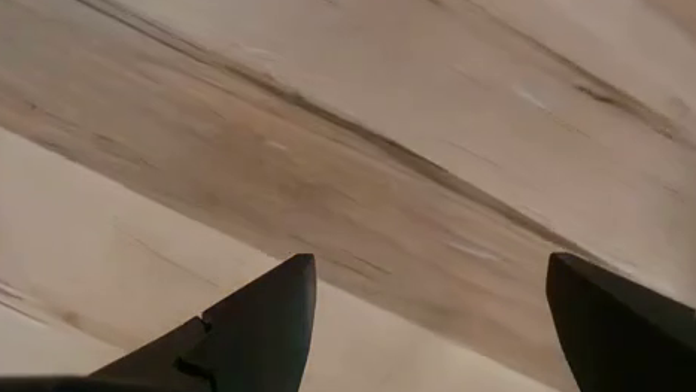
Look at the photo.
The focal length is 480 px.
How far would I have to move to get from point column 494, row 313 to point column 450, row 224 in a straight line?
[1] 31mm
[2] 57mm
[1] 31mm
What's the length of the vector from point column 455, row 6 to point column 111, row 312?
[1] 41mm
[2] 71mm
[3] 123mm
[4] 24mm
[3] 123mm
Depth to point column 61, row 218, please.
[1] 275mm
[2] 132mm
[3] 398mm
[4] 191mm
[2] 132mm
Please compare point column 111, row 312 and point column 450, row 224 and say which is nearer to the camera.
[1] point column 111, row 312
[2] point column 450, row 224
[2] point column 450, row 224
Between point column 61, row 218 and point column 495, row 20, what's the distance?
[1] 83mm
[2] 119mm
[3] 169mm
[2] 119mm
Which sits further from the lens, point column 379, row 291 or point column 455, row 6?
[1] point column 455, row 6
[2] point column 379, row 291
[2] point column 379, row 291
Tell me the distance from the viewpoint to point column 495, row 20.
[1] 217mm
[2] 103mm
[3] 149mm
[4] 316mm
[2] 103mm
